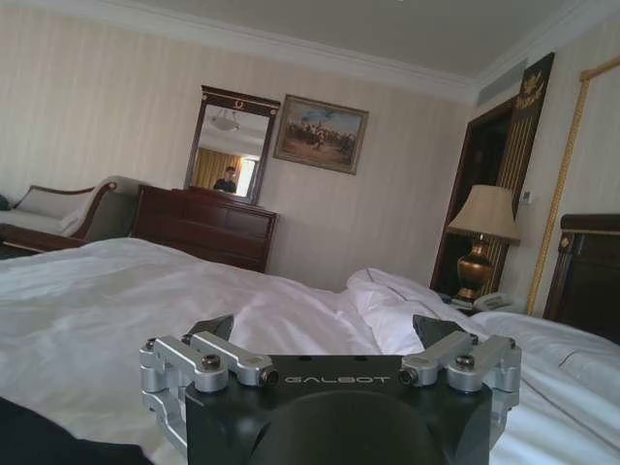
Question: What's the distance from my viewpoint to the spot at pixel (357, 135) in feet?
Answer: 11.7

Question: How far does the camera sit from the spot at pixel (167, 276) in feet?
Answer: 3.9

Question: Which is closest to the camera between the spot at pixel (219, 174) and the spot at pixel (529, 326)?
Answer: spot at pixel (529, 326)

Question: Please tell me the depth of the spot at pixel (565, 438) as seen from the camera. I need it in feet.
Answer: 1.4

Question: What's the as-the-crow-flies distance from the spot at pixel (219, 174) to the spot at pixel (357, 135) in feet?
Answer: 4.4

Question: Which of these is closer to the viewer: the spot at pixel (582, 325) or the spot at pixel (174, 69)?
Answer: spot at pixel (582, 325)

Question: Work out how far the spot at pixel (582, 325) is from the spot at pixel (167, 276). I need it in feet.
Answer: 5.8

